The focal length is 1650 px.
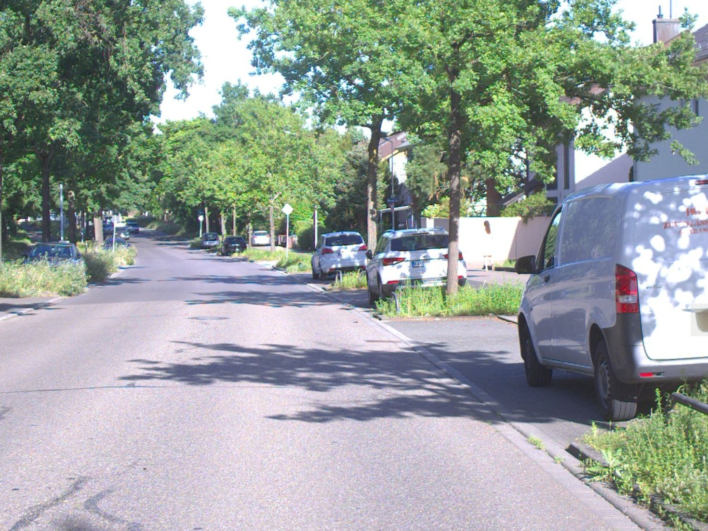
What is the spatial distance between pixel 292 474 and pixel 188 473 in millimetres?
696

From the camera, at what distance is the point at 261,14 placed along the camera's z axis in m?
44.5

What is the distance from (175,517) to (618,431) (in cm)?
471

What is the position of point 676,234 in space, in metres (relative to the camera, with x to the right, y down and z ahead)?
(2.45, -0.23, 12.55)

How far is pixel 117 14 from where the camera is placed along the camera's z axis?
140ft

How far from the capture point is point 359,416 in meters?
14.0

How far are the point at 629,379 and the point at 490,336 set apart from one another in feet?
36.8

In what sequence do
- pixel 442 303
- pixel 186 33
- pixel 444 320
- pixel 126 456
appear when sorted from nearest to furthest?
pixel 126 456 → pixel 444 320 → pixel 442 303 → pixel 186 33

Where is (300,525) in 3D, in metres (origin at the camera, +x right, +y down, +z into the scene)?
(-0.28, 1.36, 8.69)

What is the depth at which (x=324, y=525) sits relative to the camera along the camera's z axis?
868 cm

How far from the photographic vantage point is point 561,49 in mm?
28711

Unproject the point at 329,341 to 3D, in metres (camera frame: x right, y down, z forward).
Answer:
(-0.35, 1.07, 23.38)

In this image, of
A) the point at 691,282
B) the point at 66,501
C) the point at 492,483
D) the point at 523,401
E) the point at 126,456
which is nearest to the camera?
the point at 66,501

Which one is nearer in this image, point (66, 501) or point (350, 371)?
point (66, 501)

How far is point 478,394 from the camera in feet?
52.5

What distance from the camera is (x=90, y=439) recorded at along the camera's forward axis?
1214cm

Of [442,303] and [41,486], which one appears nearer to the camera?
[41,486]

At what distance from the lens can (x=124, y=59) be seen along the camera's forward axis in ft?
143

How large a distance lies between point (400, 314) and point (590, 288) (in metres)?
15.9

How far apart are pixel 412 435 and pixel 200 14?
35839mm

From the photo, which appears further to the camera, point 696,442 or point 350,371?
point 350,371

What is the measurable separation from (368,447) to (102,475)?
2.31 meters

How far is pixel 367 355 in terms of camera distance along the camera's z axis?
2093 centimetres
